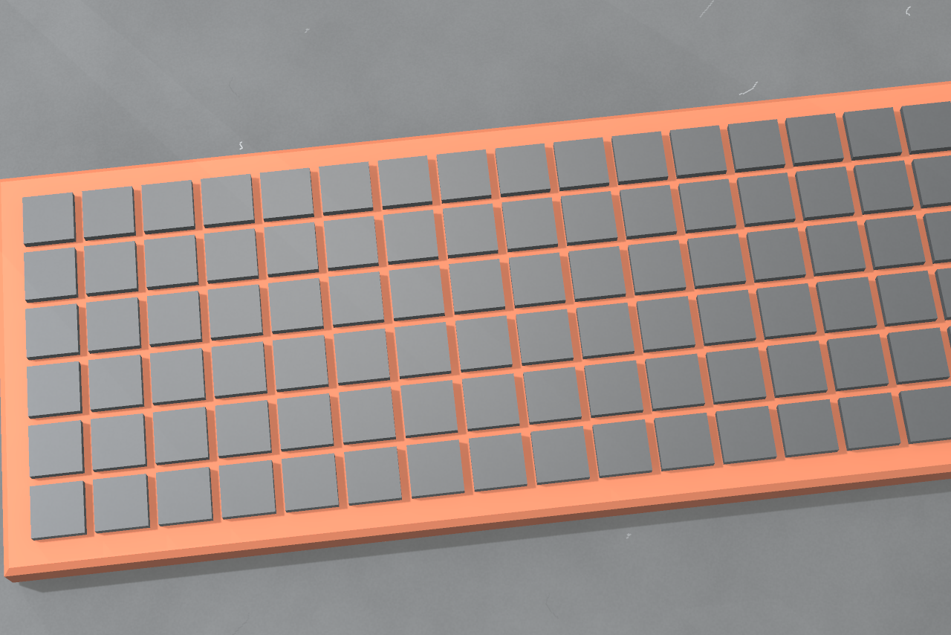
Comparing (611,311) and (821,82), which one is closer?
(611,311)

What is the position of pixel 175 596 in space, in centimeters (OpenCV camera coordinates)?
(-9.1, 8.5, 51.7)

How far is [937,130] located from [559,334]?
14.1 centimetres

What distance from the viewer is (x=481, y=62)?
57.7cm

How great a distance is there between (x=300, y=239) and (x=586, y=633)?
15.1 centimetres

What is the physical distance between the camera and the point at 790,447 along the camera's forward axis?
51.4 cm

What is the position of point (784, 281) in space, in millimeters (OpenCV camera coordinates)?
(97, -11, 535)

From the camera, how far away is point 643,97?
57.2 cm

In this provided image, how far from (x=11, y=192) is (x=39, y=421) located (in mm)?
78

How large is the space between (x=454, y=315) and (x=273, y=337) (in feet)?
0.187

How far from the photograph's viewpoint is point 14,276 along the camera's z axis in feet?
1.762

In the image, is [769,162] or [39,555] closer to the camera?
[39,555]

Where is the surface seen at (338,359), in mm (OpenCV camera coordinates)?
(-42, 13, 524)

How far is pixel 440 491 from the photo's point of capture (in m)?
0.510

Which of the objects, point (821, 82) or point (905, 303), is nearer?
point (905, 303)

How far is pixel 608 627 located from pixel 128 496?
15.0 centimetres

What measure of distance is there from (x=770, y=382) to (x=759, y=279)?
0.108 ft

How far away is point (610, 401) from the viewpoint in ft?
1.704

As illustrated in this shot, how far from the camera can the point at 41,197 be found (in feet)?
1.780

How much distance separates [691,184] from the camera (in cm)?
54.3

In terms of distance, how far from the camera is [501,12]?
1.912 feet
